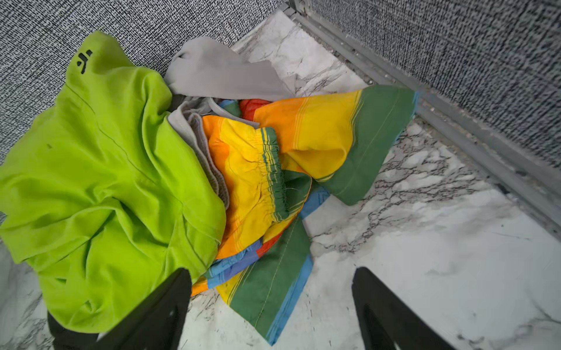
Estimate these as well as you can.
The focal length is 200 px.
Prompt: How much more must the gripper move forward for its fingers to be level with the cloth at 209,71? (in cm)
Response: approx. 20.0 cm

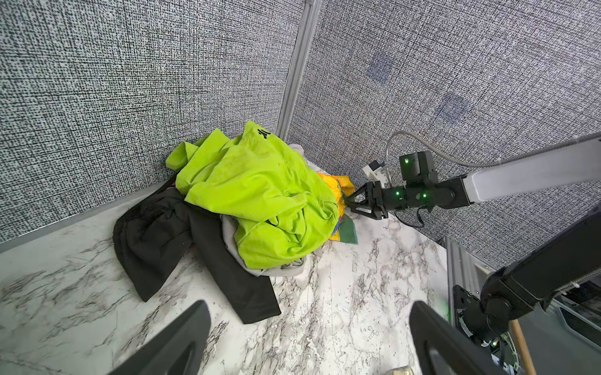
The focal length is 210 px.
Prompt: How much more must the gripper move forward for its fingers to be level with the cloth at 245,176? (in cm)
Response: approx. 30.7 cm

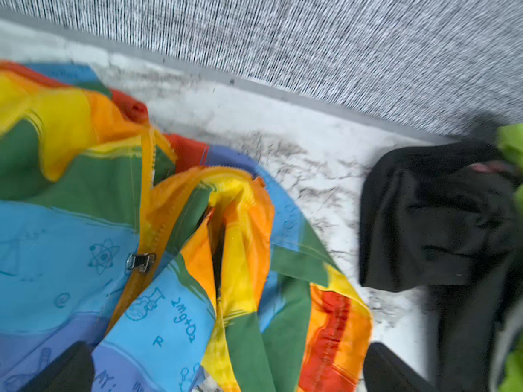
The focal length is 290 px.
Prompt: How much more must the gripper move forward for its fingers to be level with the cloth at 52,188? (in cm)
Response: approx. 7.2 cm

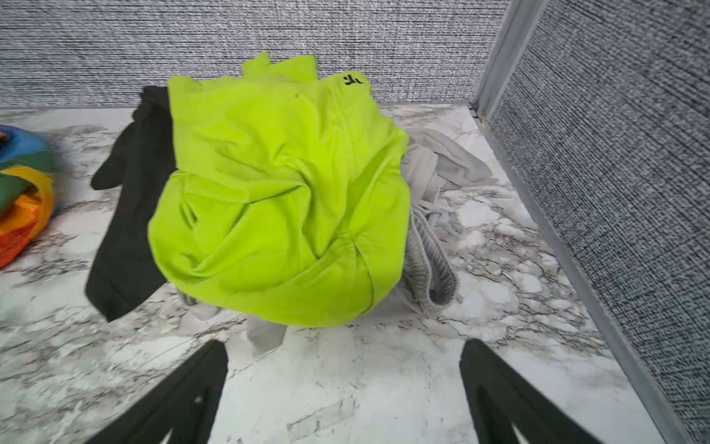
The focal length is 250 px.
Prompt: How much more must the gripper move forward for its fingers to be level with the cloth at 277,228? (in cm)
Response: approx. 12.7 cm

